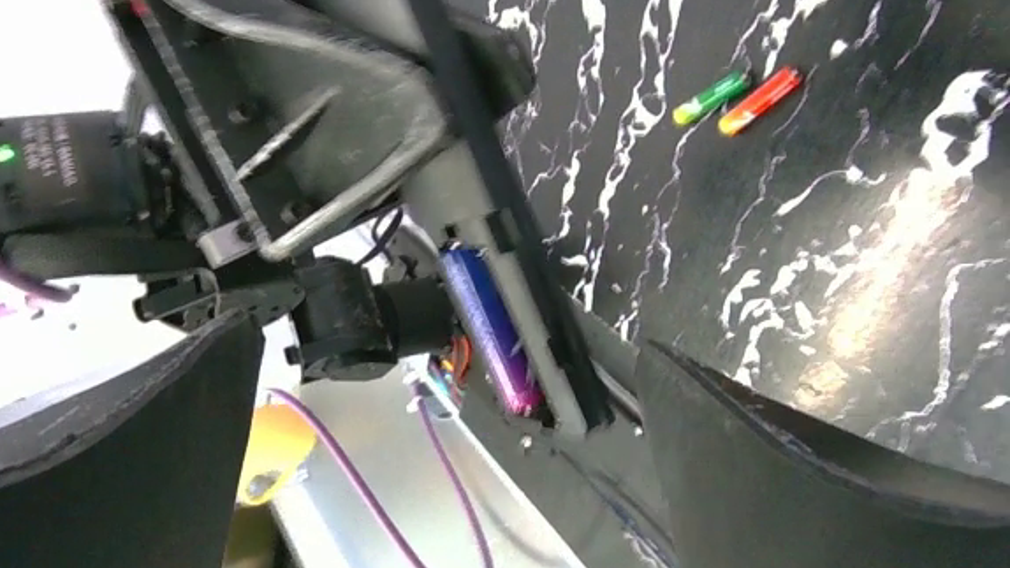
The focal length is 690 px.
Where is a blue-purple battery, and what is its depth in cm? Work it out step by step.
Location: (468, 276)
Endpoints: (455, 249), (531, 415)
Size in the image = √((531 - 455)² + (415 - 249)²) = 183 px
Actual size ≈ 4.3 cm
Depth = focal length × actual size / size in the image = 690 × 4.3 / 183 = 16.2 cm
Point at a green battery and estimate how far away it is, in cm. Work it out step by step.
Location: (725, 88)
Endpoints: (674, 119), (750, 75)
Size in the image = √((750 - 674)² + (119 - 75)²) = 88 px
Actual size ≈ 4.4 cm
Depth = focal length × actual size / size in the image = 690 × 4.4 / 88 = 34.5 cm
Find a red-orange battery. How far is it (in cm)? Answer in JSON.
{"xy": [785, 80], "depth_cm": 32.3}
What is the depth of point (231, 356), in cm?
13.5
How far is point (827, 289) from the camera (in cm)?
32.4
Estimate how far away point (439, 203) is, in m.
0.15
